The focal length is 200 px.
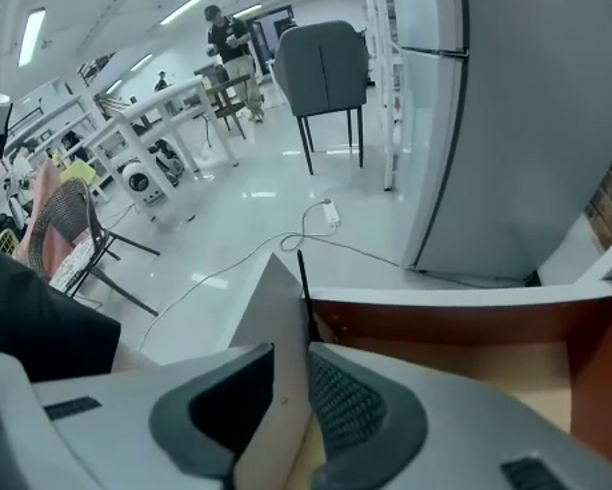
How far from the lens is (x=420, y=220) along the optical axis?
1.723 ft

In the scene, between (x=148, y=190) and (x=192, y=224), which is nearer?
(x=192, y=224)

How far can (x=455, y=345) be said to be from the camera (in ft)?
0.56

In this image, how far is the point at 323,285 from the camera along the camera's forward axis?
78.2cm

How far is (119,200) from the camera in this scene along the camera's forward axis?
6.117ft

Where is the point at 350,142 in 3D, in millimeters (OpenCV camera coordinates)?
(348, -792, 1452)

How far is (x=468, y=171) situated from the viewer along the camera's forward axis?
0.38 metres

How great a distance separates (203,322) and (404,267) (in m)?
0.83

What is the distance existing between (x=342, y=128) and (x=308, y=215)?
46.59 inches

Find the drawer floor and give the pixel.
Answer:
(527, 399)

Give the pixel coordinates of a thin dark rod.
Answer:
(302, 278)

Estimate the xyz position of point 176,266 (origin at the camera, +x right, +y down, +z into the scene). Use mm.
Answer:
(-715, 119, 986)

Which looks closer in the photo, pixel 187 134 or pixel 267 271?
pixel 267 271

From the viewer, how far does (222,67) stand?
1643mm

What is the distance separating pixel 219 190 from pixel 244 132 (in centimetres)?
126.3

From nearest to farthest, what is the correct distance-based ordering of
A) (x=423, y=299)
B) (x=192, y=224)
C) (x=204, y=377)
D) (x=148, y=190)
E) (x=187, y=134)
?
(x=204, y=377)
(x=423, y=299)
(x=192, y=224)
(x=148, y=190)
(x=187, y=134)

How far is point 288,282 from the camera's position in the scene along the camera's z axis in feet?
0.55

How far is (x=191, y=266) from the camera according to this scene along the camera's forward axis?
3.170 ft

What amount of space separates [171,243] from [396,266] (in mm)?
1267
